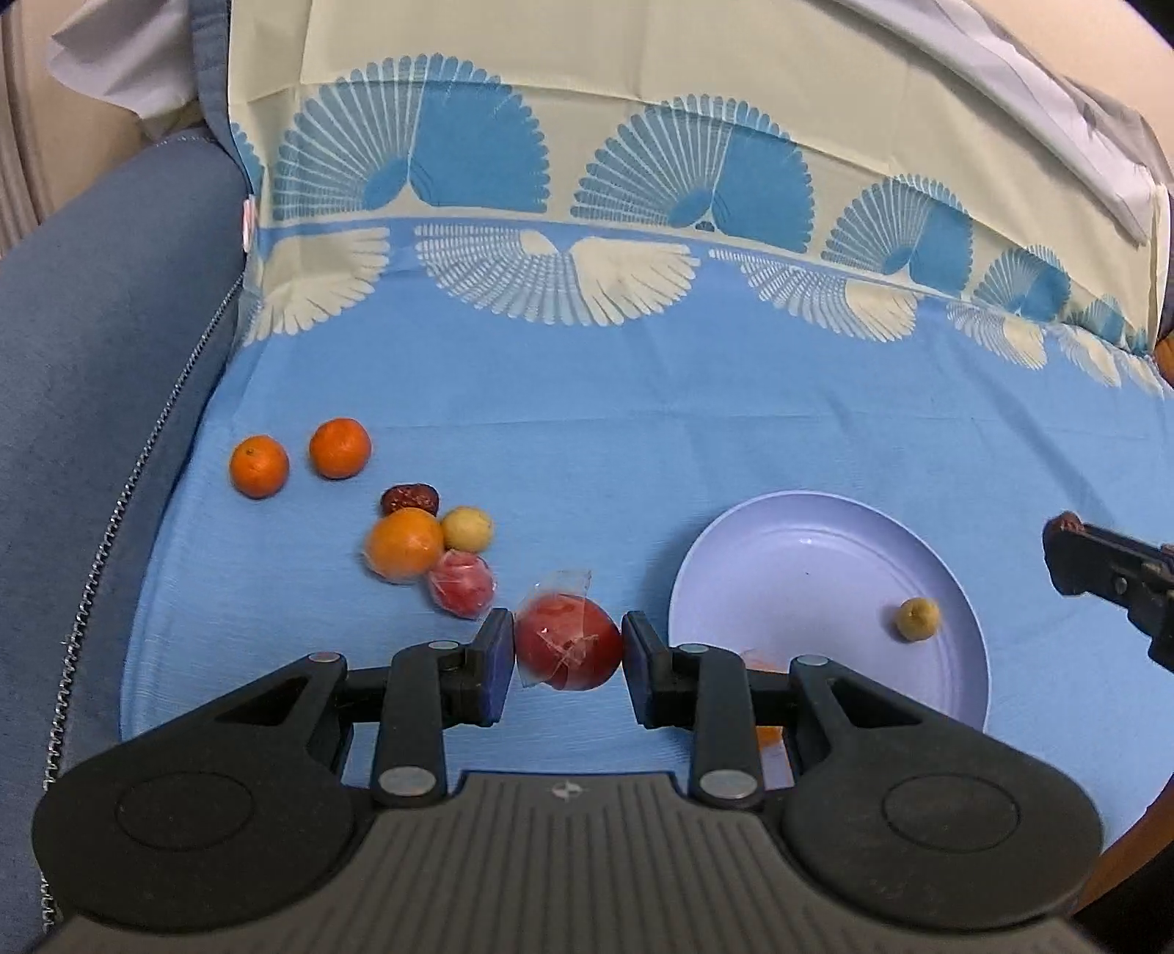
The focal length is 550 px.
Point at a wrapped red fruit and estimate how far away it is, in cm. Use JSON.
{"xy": [463, 584], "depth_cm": 26.0}
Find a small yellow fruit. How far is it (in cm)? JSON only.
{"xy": [918, 618], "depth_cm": 26.5}
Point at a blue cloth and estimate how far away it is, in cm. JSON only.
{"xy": [588, 412], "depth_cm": 37.9}
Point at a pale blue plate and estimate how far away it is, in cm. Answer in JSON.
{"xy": [771, 544], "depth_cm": 31.2}
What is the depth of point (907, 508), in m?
0.349
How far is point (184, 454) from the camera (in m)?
0.317
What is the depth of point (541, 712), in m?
0.242
